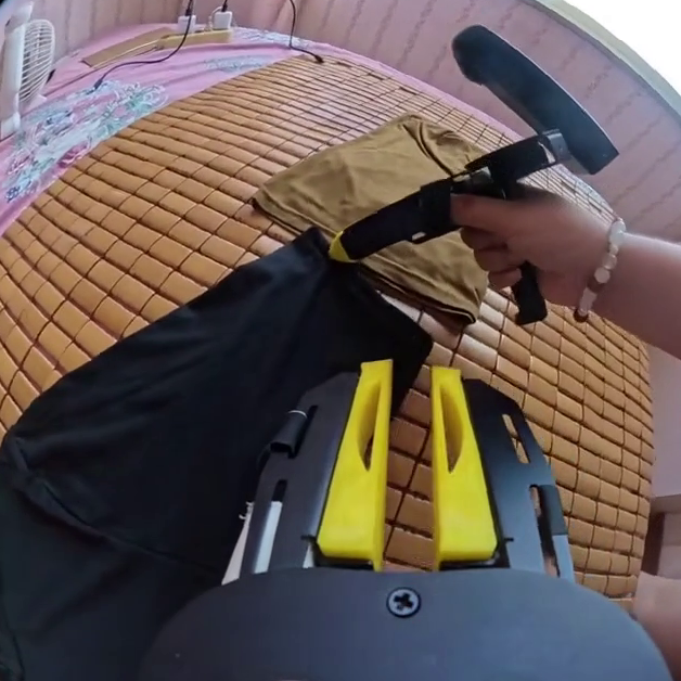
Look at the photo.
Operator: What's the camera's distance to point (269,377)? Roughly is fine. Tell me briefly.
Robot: Roughly 0.23m from the viewpoint.
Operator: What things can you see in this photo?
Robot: I can see a black garment, a brown garment, a tiled mat, a pink patterned cloth, a fan, some plugs and cables, and a hand holding a gripper tool, with another gripper's yellow jaws in front.
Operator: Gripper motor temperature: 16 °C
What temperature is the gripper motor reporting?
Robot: The gripper motor is reporting 16 °C.
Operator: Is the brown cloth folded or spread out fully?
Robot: The brown cloth looks folded into a compact shape.
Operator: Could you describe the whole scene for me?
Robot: Two pieces of clothing, one black and one brown, lie on a mat made of small tan tiles, with a pink patterned cloth and a fan beyond it. A hand with a beaded bracelet holds a black gripper tool with a yellow tip against the black garment. Another gripper with two yellow jaws is in the foreground.
